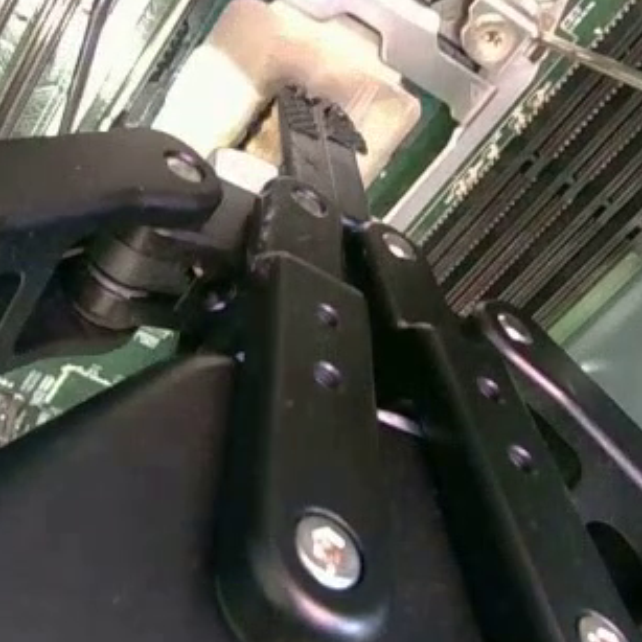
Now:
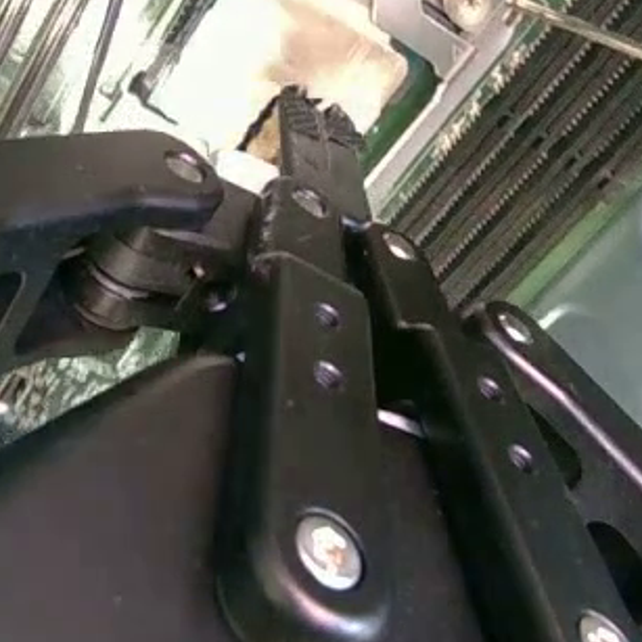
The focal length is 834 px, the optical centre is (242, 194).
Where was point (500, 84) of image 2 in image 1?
[522, 125]
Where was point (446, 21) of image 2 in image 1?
[464, 59]
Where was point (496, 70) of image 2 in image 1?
[518, 109]
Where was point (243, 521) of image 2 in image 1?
on the gripper
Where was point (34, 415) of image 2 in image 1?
hidden
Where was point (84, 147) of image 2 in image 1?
on the gripper
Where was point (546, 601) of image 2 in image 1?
on the gripper
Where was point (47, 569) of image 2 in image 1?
on the gripper
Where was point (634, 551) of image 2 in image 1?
on the gripper
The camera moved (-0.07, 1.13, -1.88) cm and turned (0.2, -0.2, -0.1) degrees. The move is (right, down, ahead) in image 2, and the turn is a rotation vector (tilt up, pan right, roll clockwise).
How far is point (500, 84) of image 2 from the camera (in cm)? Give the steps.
In image 1: (522, 125)
Lens distortion: small
Corrected for the turn = (522, 125) rotated by (-0.2, 0.2, 0.1) degrees = (525, 128)
Parallax in y = 128 − 84 = 44 px
Pixels from centre = 128 − 194 = -66 px
Depth = (focal length × move down − pixels from centre × move ahead) ÷ parallax = (834 × 1.13 − (-66) × (-1.88)) ÷ 44 = (942.42 − 124.08) ÷ 44 = 818.34 ÷ 44 = 18.6 cm
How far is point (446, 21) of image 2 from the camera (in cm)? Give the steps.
In image 1: (464, 59)
Lens distortion: small
Corrected for the turn = (464, 59) rotated by (-0.2, 0.2, 0.1) degrees = (467, 62)
Parallax in y = 62 − 21 = 41 px
Pixels from centre = 62 − 194 = -132 px
Depth = (focal length × move down − pixels from centre × move ahead) ÷ parallax = (834 × 1.13 − (-132) × (-1.88)) ÷ 41 = (942.42 − 248.16) ÷ 41 = 694.26 ÷ 41 = 16.9 cm
